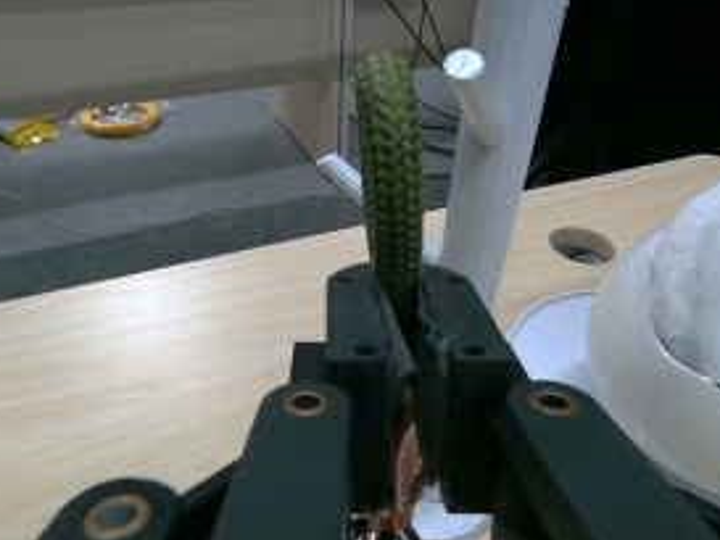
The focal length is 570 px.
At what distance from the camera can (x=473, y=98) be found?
118 mm

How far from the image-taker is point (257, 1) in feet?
4.61

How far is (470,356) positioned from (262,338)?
280mm

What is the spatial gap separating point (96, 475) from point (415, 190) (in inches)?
9.76

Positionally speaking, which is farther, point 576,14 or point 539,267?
point 576,14

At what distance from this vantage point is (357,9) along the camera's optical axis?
1551 mm

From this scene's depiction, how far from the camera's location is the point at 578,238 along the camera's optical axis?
0.47 metres

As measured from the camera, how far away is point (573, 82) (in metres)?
1.39

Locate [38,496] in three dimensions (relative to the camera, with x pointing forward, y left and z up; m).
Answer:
(0.256, 0.147, -0.104)

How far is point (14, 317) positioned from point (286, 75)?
1.34 meters

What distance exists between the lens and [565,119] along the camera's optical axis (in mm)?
1454

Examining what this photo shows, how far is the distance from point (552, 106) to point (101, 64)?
3.634 ft

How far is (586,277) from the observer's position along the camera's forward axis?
0.41 meters

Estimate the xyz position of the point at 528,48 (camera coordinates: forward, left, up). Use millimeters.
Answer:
(132, -39, 51)

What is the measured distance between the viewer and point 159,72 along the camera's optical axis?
4.588ft

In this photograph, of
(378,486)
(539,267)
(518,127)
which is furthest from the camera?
(539,267)

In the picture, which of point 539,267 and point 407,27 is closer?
point 539,267

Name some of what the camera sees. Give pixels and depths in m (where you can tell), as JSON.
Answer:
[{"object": "green braided cord", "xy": [389, 164]}, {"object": "white post", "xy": [502, 114], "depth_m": 0.139}]
